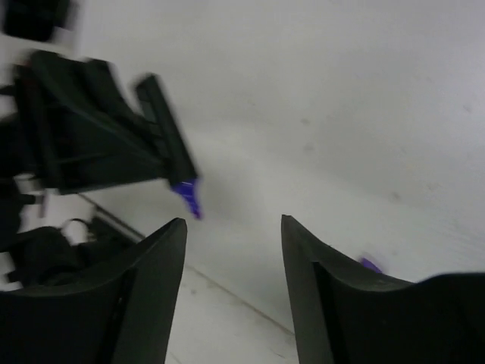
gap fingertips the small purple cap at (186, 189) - 5.6 cm
